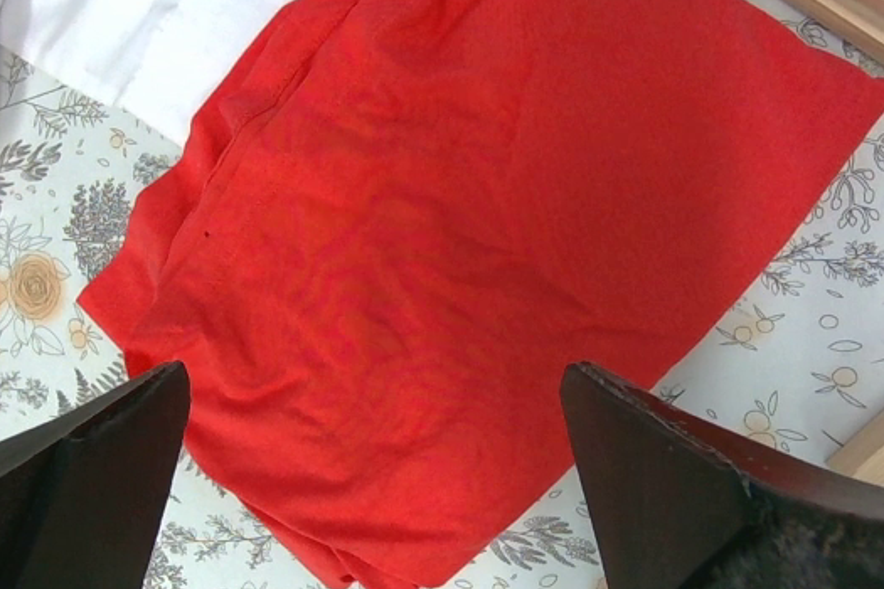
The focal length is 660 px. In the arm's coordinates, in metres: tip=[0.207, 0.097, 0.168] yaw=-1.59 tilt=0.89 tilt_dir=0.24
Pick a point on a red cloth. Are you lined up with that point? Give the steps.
Red cloth: pixel (516, 150)
Going straight down, the gripper lands at: (482, 324)
Gap right in the picture: about 0.015 m
Gap up in the picture: about 0.074 m
Picture right, in the arm's axes = (cos(yaw), sin(yaw)) = (cos(-1.59), sin(-1.59)) = (-0.019, -1.000)
Picture up, in the arm's axes = (-sin(yaw), cos(yaw)) = (1.000, -0.019)
Move = gap right * picture right + gap up * picture up = 0.015 * (-0.019, -1.000) + 0.074 * (1.000, -0.019) = (0.074, -0.016) m
Target = tip + move = (0.207, 0.097) + (0.074, -0.016) = (0.281, 0.081) m
Length of the move = sqrt(0.074^2 + (-0.016)^2) = 0.076 m
Lined up (within 0.02 m)? 0.076 >= 0.02, so no
